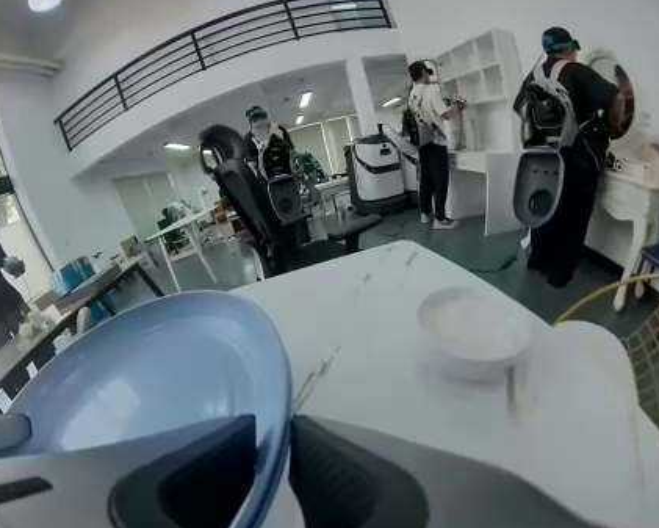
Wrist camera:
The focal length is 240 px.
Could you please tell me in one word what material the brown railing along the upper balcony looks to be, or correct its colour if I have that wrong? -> Black
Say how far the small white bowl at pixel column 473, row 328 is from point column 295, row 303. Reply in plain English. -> Close to 0.23 m.
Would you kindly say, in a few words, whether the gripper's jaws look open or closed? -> Closed, or nearly so
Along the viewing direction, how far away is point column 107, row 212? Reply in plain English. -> Roughly 3.59 m from the viewpoint.
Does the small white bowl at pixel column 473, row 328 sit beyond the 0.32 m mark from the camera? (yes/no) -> no
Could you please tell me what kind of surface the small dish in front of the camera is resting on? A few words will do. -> A white, marble-patterned tabletop
